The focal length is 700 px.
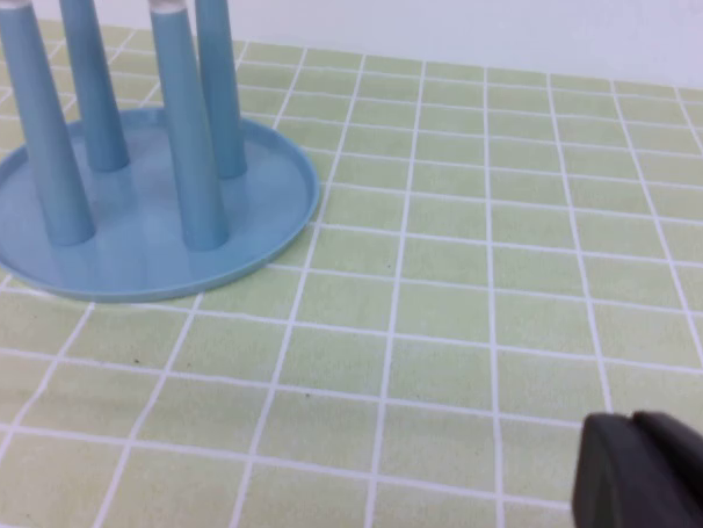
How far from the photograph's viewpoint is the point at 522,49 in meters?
0.584

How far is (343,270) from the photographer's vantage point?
37.9 centimetres

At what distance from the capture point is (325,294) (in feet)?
1.192

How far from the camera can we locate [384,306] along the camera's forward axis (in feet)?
1.178

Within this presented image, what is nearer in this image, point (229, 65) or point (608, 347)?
point (608, 347)

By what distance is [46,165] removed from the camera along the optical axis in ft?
1.145

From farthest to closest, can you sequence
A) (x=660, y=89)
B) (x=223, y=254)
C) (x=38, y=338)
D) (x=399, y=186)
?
(x=660, y=89), (x=399, y=186), (x=223, y=254), (x=38, y=338)

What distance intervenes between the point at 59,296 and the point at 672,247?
1.114 ft

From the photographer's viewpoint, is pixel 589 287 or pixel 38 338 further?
pixel 589 287

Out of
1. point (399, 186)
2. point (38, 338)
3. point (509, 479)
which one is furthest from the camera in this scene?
point (399, 186)

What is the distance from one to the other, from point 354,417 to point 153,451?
8.4cm

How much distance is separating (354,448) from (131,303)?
5.41 inches

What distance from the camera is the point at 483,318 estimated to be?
1.171ft

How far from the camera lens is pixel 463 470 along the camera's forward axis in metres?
0.288

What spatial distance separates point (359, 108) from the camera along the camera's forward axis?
0.527 metres

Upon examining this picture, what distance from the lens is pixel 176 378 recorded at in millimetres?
315

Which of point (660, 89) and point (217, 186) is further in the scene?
point (660, 89)

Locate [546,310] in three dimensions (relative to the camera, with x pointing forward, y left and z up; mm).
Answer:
(365, -101, -24)

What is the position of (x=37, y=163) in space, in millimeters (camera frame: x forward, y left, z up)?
(348, 155, 50)

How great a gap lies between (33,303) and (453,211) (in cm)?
23.9

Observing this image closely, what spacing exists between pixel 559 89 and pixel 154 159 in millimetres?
322

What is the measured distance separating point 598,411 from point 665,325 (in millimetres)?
77

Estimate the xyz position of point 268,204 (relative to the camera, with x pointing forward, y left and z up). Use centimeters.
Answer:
(41.8, 5.0, 3.5)
